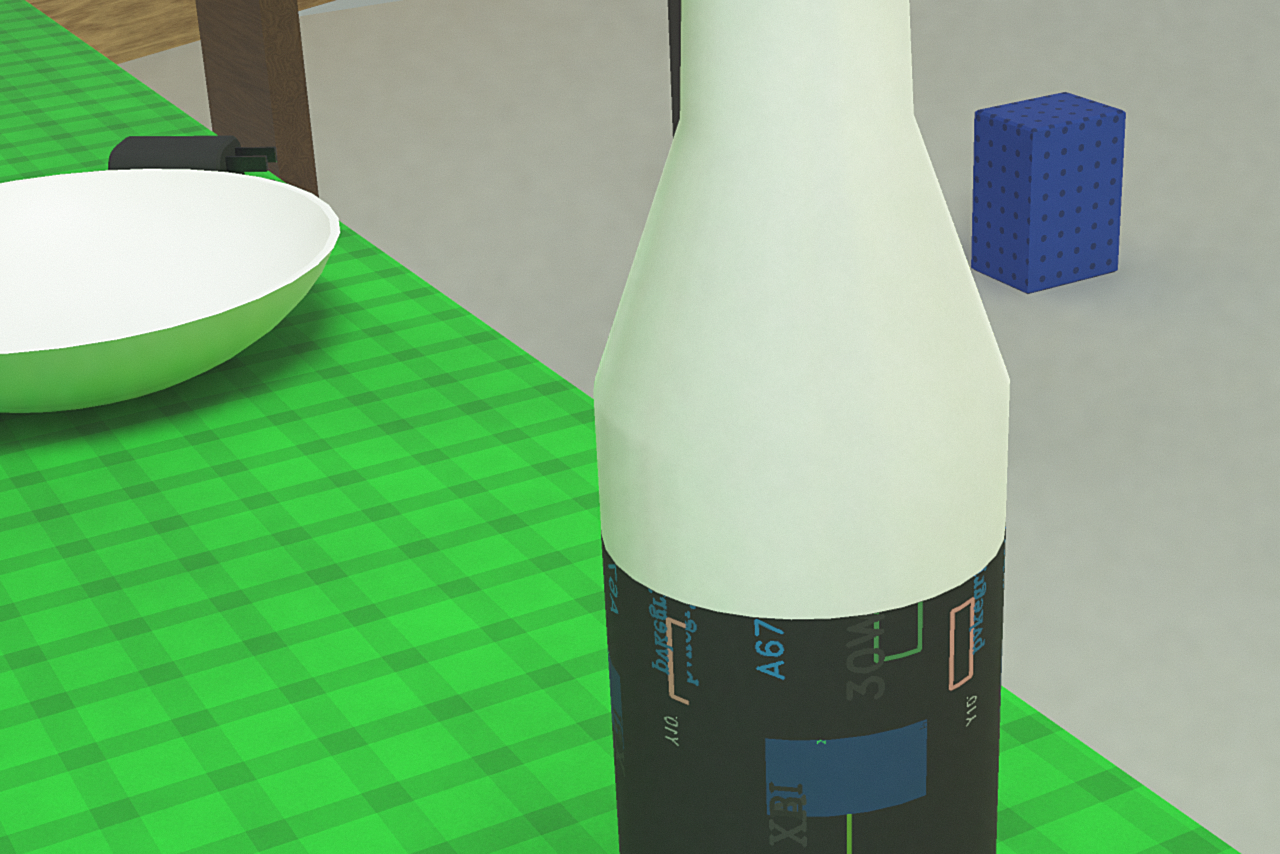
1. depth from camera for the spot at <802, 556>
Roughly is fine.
28 cm
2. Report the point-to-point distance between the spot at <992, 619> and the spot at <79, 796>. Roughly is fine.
24 cm
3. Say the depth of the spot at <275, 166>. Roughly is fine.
214 cm
